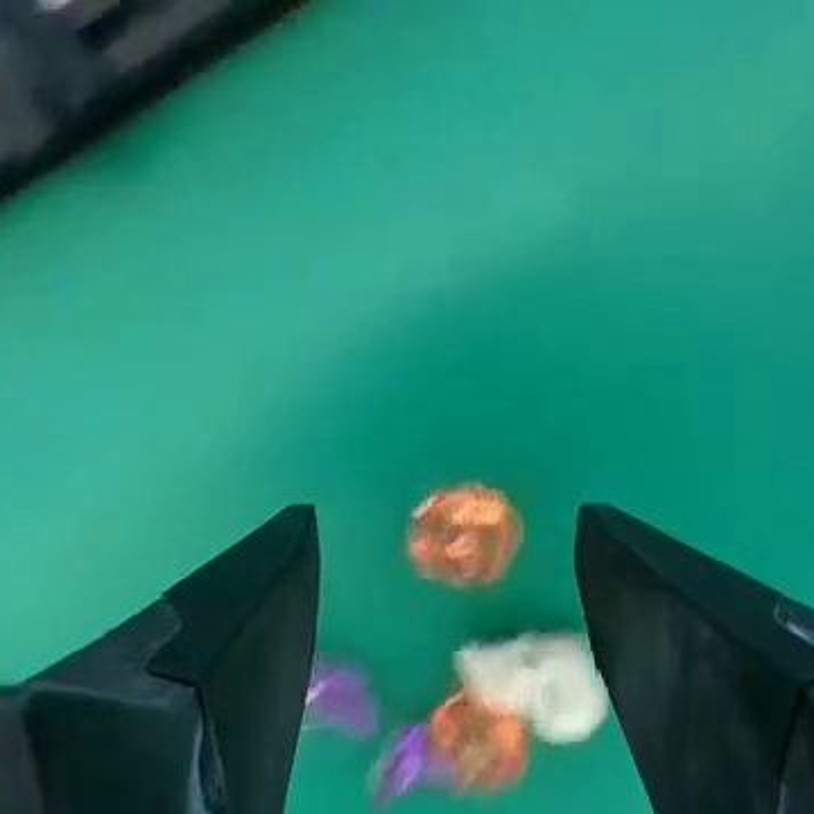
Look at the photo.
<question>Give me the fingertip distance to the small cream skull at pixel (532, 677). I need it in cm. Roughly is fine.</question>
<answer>6 cm</answer>
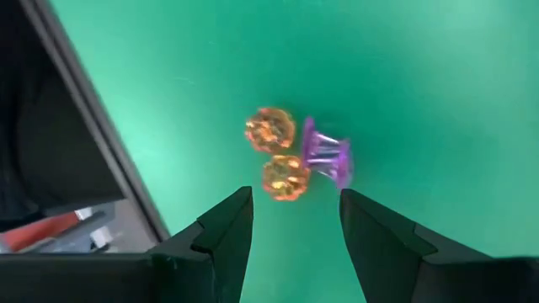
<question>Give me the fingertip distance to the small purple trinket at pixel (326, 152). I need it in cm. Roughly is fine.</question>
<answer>2 cm</answer>
